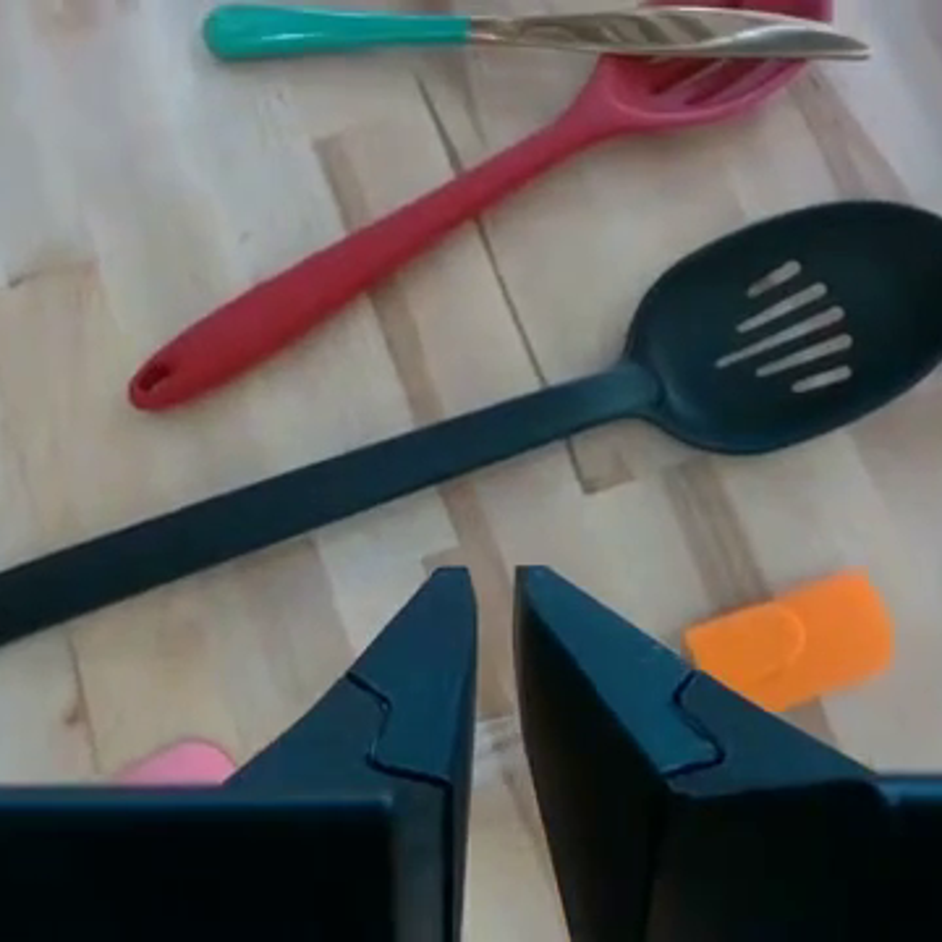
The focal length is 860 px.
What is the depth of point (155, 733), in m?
0.271
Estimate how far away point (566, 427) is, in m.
0.267
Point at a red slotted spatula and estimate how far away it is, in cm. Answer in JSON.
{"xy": [456, 194], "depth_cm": 28.7}
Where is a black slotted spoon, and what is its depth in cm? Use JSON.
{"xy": [451, 464], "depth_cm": 26.3}
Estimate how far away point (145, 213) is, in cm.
30.7
